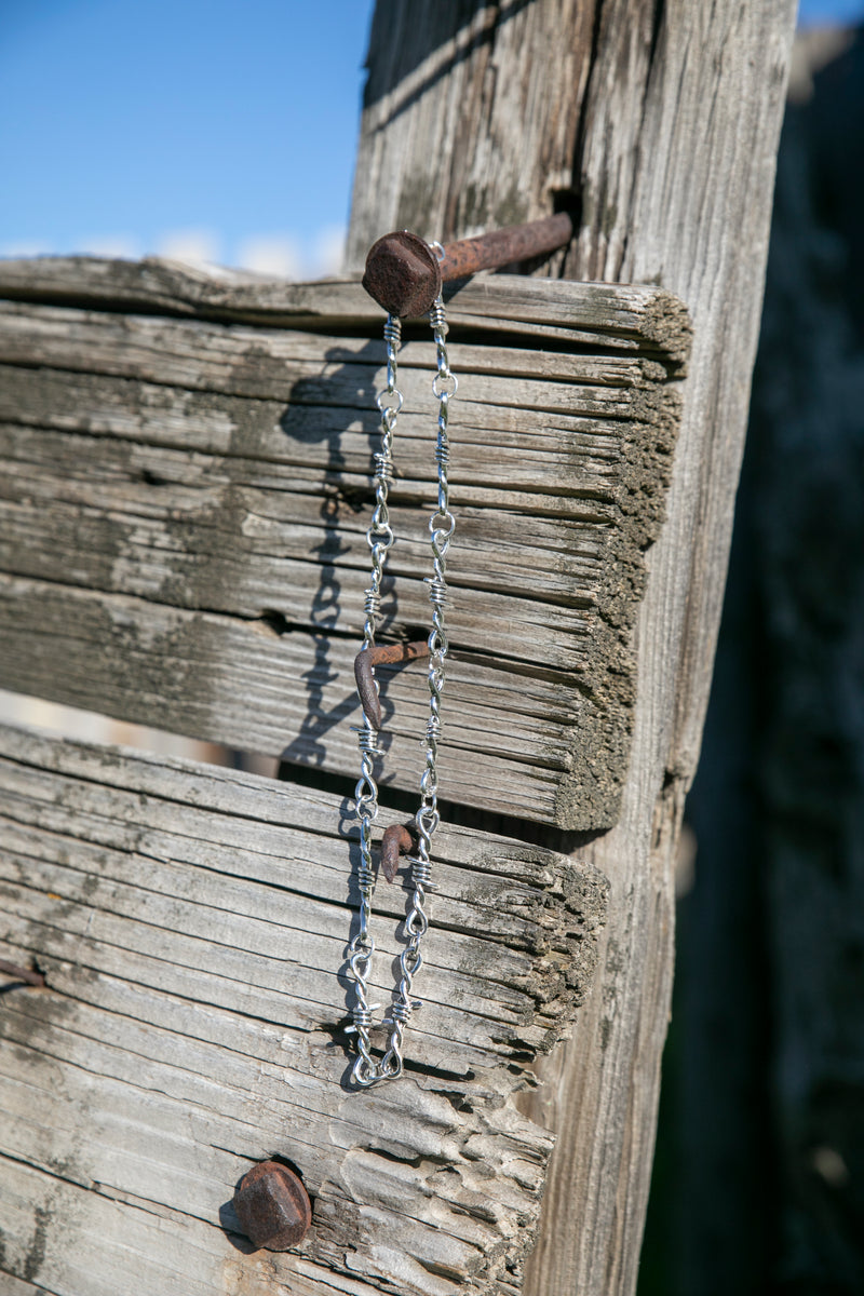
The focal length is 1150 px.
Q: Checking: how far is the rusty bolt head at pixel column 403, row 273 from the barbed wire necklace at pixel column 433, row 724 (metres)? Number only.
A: 0.125
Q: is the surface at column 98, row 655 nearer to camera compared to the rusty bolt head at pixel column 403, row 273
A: No.
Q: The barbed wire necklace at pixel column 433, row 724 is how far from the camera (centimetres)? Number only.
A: 33.0
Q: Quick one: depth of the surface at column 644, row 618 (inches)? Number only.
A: 13.8
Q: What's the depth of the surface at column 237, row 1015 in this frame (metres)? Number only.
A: 0.335
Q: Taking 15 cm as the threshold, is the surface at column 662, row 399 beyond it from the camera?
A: Yes.
